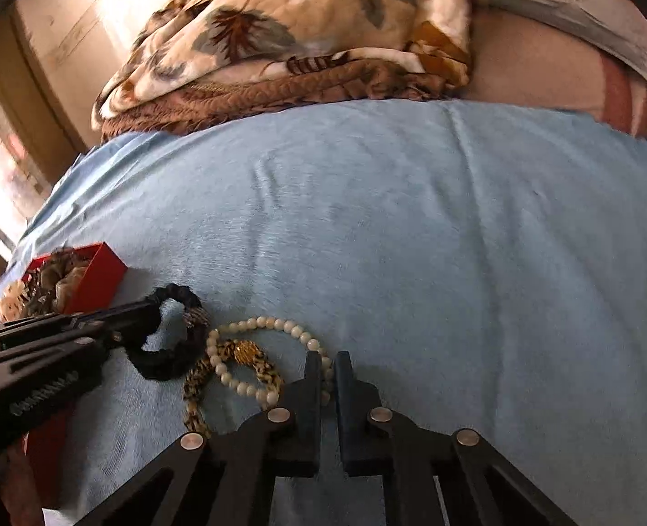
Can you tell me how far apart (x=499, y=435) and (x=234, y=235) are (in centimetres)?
20.1

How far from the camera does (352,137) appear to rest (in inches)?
9.85

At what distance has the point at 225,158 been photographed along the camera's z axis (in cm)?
28.3

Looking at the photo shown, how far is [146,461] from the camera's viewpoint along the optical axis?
10.2cm

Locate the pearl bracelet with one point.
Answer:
[278,325]

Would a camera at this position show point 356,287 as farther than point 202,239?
No

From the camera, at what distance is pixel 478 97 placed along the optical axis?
296mm

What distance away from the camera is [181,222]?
22.4 cm

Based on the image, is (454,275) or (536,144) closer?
(454,275)

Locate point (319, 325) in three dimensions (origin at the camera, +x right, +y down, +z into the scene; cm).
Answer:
(-0.2, 3.1, 13.9)

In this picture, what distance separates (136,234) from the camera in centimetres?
23.5

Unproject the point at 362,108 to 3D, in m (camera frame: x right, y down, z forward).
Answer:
(0.046, -0.187, 0.299)

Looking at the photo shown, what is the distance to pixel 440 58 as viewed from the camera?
10.49 inches

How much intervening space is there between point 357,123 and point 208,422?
0.958 feet

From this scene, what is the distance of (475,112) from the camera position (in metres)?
0.257

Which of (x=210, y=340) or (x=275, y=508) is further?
(x=210, y=340)

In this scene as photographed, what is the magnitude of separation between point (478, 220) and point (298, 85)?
30.3cm

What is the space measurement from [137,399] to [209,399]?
5.6cm
